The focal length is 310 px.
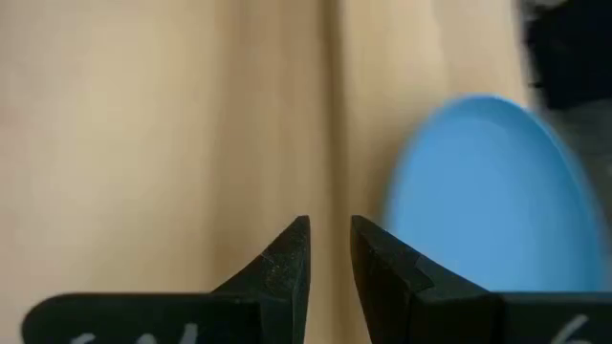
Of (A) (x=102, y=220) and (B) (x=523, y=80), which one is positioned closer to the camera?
(A) (x=102, y=220)

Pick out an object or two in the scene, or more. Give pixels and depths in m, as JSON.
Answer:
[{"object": "blue plate", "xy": [477, 191], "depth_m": 0.205}]

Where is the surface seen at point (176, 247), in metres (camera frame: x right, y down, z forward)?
(-0.073, 0.042, 0.176)

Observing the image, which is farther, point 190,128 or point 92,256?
point 190,128

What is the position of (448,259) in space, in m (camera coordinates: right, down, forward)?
(0.088, 0.052, 0.187)

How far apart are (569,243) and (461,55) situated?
0.516 ft

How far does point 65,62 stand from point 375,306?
7.73 inches

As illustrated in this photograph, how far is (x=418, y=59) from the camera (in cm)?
21.9

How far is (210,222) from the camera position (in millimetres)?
186

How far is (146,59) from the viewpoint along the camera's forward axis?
185 millimetres

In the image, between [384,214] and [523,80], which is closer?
[384,214]

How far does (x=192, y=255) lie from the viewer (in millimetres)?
179

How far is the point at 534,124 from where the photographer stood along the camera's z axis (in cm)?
21.6

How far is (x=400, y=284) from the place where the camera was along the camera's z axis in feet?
0.214

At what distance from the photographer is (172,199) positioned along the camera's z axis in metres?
0.179

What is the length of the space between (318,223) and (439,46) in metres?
0.160

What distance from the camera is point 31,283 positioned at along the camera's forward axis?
0.482 ft

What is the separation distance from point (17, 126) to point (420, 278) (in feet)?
0.642
